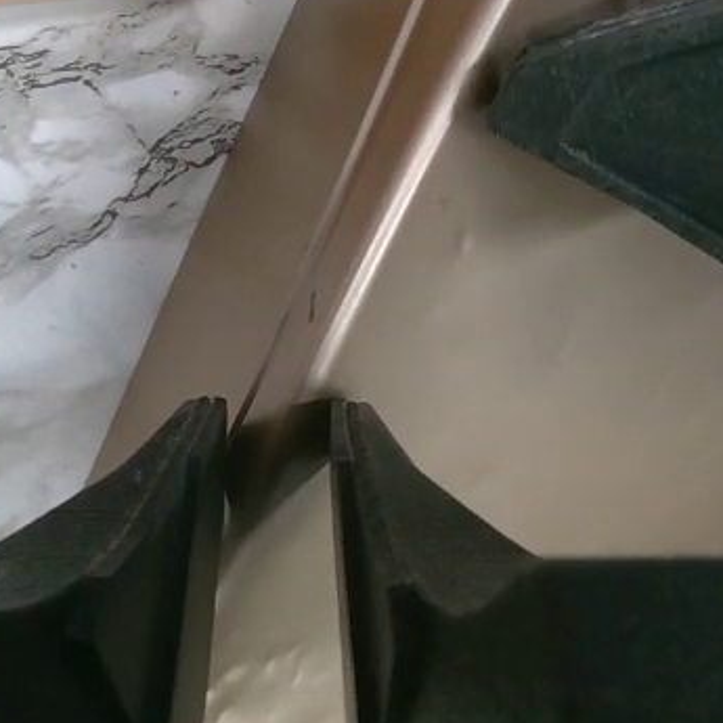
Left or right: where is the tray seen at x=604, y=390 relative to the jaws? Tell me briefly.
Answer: The tray seen at x=604, y=390 lies to the gripper's right.
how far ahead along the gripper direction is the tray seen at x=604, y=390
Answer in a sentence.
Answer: The tray seen at x=604, y=390 lies ahead of the gripper tips, along the gripper axis, by 18 millimetres.
